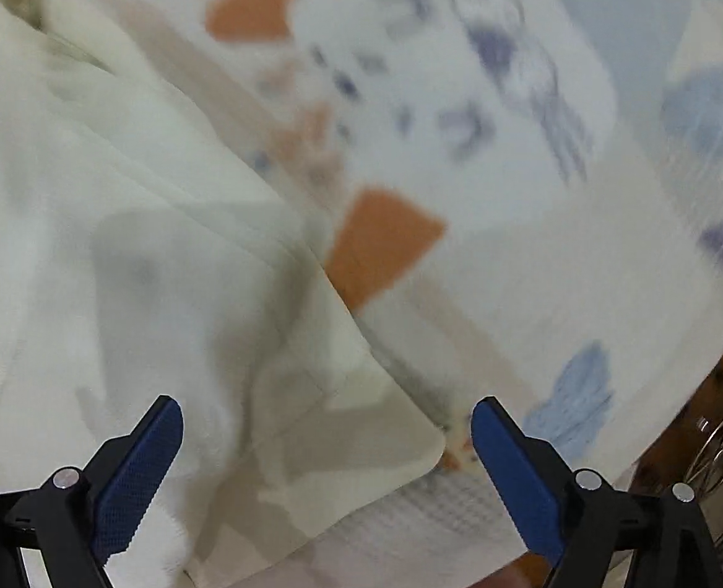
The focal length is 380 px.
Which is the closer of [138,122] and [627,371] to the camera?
[138,122]

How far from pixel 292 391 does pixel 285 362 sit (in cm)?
1.3

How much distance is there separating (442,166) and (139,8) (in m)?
0.15

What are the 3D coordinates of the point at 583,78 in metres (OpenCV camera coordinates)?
(0.106, -0.098, 0.134)

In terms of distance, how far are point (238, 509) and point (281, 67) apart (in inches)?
8.22

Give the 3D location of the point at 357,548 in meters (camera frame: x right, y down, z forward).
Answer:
(0.001, 0.137, 0.172)

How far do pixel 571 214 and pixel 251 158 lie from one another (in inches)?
5.34

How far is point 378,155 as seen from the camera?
0.14 m

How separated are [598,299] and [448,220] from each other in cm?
8.7

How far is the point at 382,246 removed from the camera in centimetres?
14.5

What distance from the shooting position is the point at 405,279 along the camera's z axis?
148 millimetres

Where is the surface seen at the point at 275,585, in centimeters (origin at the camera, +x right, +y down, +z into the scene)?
(-4.9, 18.5, 18.5)

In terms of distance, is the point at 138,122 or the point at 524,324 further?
the point at 524,324

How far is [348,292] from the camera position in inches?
5.85

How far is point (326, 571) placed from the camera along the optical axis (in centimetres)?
17.7

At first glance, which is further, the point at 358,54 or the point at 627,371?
the point at 627,371

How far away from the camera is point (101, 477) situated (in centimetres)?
6.3

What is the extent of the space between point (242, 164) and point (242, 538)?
19.2 cm

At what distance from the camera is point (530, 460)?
0.08 meters

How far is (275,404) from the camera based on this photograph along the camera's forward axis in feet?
0.52

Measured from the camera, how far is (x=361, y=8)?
123 millimetres
